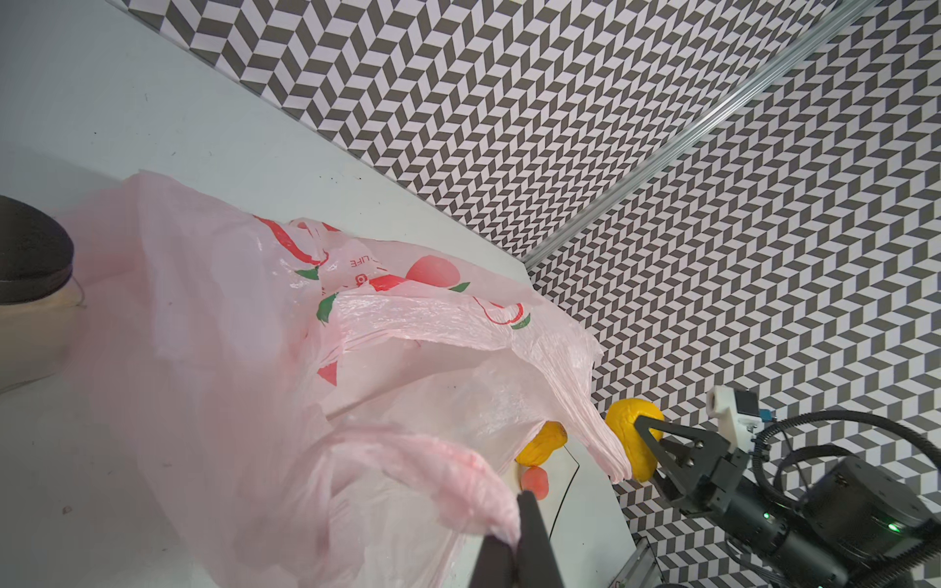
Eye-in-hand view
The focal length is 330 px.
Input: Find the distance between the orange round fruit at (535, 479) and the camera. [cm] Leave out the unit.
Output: 47.3
